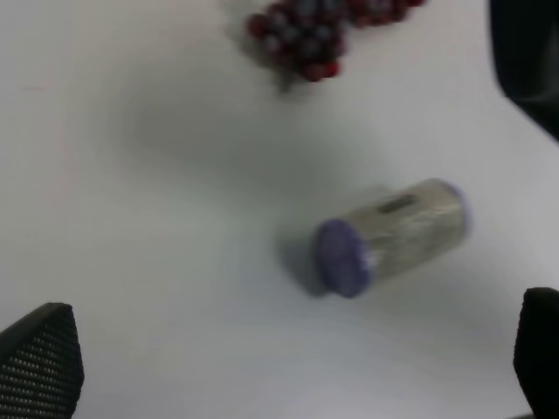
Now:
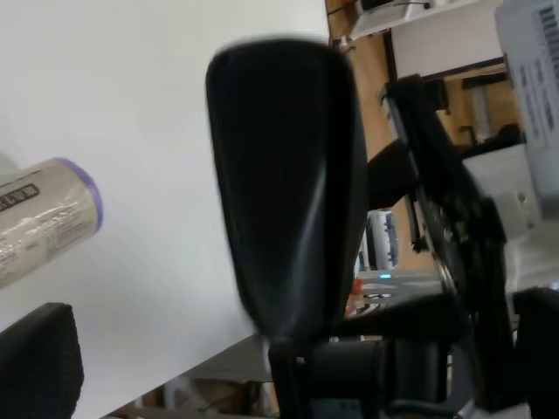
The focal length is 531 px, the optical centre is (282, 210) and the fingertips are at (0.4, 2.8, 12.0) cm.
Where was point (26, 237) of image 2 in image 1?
[409, 232]
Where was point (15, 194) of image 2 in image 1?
[397, 201]
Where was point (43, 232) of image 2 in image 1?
[421, 229]
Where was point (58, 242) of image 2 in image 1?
[434, 240]
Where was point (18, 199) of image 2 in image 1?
[399, 204]
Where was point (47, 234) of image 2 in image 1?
[425, 231]
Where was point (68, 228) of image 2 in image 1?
[442, 228]
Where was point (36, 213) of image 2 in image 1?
[413, 214]
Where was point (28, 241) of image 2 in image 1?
[410, 235]
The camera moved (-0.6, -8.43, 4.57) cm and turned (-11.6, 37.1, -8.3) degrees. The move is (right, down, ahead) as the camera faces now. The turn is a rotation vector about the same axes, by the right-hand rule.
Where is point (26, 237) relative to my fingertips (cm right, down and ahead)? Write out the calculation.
In image 1: (409, 232)
Lens distortion: small
Corrected for the turn = (409, 232) rotated by (11.6, -37.1, 8.3) degrees = (53, 110)
Disparity in y = 110 - 237 = -127 px
Pixels from centre = 110 - 210 = -100 px
Depth = (focal length * move down - pixels from centre * move ahead) / disparity = (531 * (-8.43) - (-100) * 4.57) / (-127) = (-4476.33 - (-457)) / (-127) = -4019.33 / (-127) = 31.6 cm
Right of the camera: about -15.1 cm
Down from the camera: about 1.6 cm
From the fingertips = (right, down, depth) - fingertips = (-15.1, 1.6, 31.6) - (0.4, 2.8, 12.0) = (-15.5, -1.2, 19.6) cm
Would the fingertips close on that exact spot? no
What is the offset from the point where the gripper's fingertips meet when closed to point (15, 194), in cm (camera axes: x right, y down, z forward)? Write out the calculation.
In image 1: (397, 201)
Lens distortion: small
Corrected for the turn = (397, 201) rotated by (11.6, -37.1, 8.3) degrees = (43, 74)
Disparity in y = 74 - 194 = -120 px
Pixels from centre = 74 - 210 = -136 px
Depth = (focal length * move down - pixels from centre * move ahead) / disparity = (531 * (-8.43) - (-136) * 4.57) / (-120) = (-4476.33 - (-621.52)) / (-120) = -3854.81 / (-120) = 32.1 cm
Right of the camera: about -16.0 cm
Down from the camera: about -1.0 cm
From the fingertips = (right, down, depth) - fingertips = (-16.0, -1.0, 32.1) - (0.4, 2.8, 12.0) = (-16.4, -3.8, 20.1) cm
Would the fingertips close on that exact spot? no
